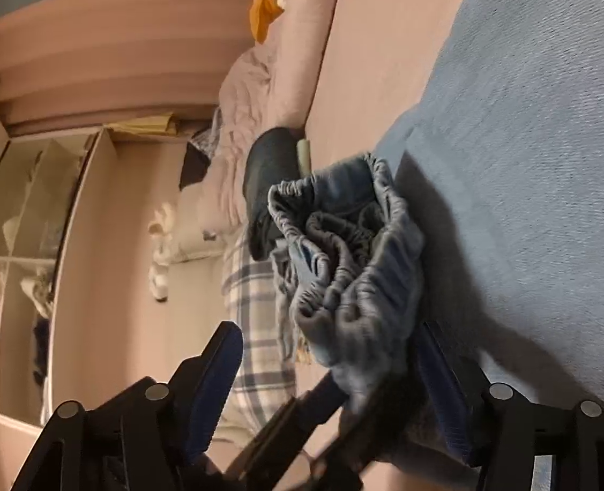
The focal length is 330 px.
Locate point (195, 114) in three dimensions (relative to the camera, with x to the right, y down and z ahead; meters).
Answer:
(-0.591, -0.701, 1.627)

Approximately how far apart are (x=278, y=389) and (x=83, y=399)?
1.16 m

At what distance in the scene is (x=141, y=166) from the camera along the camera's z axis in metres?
1.71

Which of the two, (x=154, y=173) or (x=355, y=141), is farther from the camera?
(x=154, y=173)

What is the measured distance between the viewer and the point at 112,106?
1486mm

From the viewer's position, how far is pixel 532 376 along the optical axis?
0.286 feet

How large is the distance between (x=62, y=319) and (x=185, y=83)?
125.3 centimetres

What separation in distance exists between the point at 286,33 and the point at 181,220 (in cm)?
107.4

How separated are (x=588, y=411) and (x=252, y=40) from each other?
155.7 centimetres

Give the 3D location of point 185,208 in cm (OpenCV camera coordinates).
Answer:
(-52.4, -16.3, 140.2)

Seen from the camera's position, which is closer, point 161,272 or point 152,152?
point 161,272

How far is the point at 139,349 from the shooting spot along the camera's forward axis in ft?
4.37

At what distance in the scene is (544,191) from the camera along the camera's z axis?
86mm

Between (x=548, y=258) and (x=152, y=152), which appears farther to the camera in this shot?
(x=152, y=152)

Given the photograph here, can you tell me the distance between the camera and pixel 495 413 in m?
0.06

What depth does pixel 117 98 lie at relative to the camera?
144.7 centimetres

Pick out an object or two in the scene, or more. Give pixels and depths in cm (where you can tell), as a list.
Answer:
- smooth leg panel [601, 142]: 6.1 cm
- gathered elastic waistband [349, 250]

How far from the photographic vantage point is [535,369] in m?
0.09
